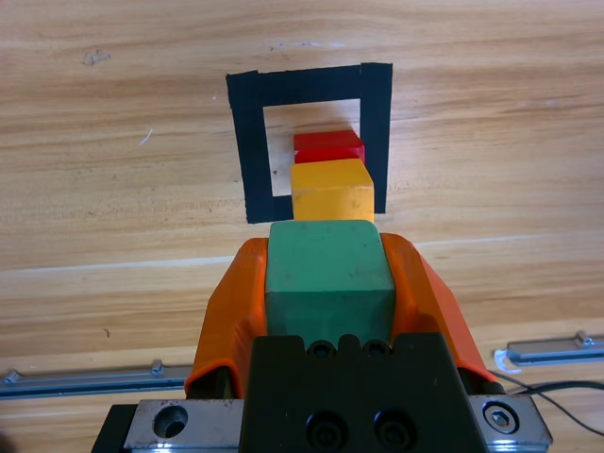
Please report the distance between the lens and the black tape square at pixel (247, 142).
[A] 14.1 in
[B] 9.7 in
[B]
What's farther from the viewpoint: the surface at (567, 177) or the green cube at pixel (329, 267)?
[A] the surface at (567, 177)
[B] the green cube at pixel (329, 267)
[A]
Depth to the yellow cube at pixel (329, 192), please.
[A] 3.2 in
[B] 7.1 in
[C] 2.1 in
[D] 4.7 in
[B]
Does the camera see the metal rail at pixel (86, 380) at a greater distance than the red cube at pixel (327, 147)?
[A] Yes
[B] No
[A]
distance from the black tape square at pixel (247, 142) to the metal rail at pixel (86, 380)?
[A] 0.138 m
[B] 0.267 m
[B]
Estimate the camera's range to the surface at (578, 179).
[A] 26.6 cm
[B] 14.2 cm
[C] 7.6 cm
[A]
